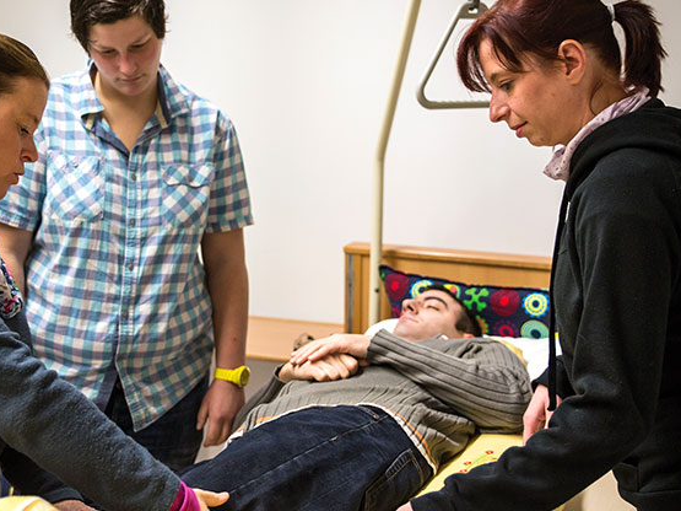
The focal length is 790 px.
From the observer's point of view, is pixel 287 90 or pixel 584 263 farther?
pixel 287 90

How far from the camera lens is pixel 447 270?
2.72m

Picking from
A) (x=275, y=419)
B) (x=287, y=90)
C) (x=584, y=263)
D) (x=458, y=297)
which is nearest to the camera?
(x=584, y=263)

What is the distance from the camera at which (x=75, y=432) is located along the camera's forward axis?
3.10 feet

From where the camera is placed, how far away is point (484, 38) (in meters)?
1.14

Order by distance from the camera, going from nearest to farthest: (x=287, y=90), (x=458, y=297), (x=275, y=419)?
(x=275, y=419)
(x=458, y=297)
(x=287, y=90)

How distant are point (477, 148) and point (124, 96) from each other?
1.43 metres

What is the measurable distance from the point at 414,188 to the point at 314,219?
1.33ft

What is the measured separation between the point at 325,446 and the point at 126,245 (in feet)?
2.03

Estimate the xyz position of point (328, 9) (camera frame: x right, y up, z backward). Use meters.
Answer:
(-0.04, 0.89, -2.88)

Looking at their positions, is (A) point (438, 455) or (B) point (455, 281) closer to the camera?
(A) point (438, 455)

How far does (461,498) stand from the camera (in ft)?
3.44

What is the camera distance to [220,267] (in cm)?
191

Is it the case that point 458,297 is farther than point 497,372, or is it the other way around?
point 458,297

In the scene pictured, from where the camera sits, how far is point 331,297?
10.1 ft

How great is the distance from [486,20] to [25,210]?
1.09 m

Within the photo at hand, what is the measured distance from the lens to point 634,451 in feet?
3.65

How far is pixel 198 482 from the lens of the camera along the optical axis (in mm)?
1375

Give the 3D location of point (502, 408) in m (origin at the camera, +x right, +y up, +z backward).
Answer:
(0.38, -0.36, -1.87)

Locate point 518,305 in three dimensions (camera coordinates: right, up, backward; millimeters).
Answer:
(545, -153, -2469)

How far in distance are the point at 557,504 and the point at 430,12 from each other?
83.2 inches

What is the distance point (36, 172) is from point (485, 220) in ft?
5.35

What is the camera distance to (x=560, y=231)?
3.74 feet
